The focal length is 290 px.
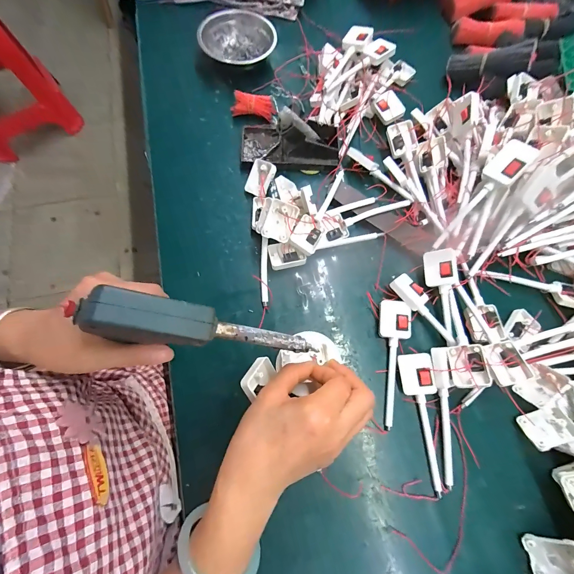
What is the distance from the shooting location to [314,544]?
30.2 cm

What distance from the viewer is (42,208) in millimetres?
1172

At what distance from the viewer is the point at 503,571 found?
0.310 m

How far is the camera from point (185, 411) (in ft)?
1.131

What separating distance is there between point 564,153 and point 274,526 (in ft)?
1.838

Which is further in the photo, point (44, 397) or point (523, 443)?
point (523, 443)

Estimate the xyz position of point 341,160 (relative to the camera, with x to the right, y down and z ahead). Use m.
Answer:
(0.086, -0.198, 0.450)

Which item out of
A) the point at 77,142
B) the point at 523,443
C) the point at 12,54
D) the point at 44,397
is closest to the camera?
the point at 44,397

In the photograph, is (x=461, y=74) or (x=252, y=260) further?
(x=461, y=74)

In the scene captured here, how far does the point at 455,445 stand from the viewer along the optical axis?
345 millimetres

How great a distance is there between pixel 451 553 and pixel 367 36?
27.83 inches

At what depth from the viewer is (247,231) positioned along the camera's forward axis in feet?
1.350

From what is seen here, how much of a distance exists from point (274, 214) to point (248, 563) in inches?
13.31

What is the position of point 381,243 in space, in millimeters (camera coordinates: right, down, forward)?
(136, -62, 413)

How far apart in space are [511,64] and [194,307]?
24.52 inches

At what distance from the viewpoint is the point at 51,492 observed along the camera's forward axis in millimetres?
179

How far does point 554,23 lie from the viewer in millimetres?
538

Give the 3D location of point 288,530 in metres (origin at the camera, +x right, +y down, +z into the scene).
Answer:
(0.001, 0.260, 0.307)

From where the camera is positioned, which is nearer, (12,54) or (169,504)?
(169,504)

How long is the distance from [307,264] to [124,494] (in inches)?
12.02

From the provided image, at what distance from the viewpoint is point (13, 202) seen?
3.854ft

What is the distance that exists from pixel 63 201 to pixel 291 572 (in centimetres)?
142.4

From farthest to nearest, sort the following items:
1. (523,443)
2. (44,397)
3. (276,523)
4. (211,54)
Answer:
(211,54)
(523,443)
(276,523)
(44,397)
